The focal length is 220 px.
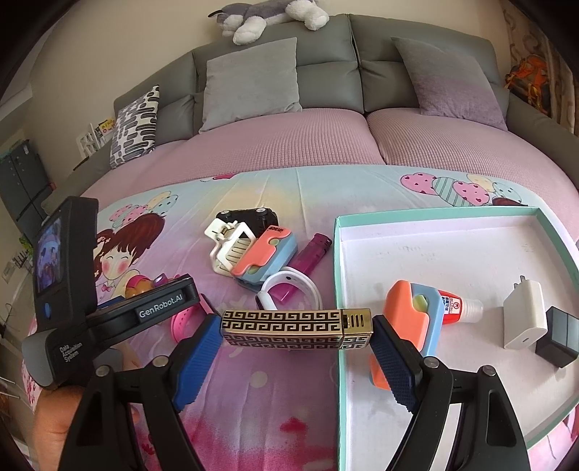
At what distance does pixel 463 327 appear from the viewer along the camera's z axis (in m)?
0.131

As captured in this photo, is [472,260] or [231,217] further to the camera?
[231,217]

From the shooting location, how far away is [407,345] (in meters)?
0.079

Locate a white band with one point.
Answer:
[294,286]

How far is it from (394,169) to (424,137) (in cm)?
21.2

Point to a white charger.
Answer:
(524,314)

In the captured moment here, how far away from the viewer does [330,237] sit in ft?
0.746

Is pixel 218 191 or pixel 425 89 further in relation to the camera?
pixel 425 89

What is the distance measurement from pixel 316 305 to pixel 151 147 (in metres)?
1.137

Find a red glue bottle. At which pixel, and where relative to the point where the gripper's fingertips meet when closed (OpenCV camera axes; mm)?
(459, 307), offset (119, 1, -4)

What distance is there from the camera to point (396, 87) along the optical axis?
1.935 ft

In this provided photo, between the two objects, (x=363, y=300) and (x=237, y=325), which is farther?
(x=363, y=300)

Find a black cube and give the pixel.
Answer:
(557, 337)

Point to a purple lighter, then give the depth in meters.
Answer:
[311,253], 0.207 meters

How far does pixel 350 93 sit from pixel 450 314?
2.898 feet

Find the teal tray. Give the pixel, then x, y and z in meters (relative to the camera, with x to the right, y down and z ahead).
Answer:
(339, 276), at (0.033, 0.015, 0.161)

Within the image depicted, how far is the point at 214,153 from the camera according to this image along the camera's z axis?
1.627ft

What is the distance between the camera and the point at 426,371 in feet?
0.205

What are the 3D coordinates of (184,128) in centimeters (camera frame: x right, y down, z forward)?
(-53.8, -63.1, 87.3)

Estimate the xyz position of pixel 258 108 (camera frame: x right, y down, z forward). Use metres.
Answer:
(-0.124, -0.518, 0.648)

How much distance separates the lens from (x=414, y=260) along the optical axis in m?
0.183

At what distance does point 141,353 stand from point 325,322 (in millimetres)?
191

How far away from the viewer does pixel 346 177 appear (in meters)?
0.301
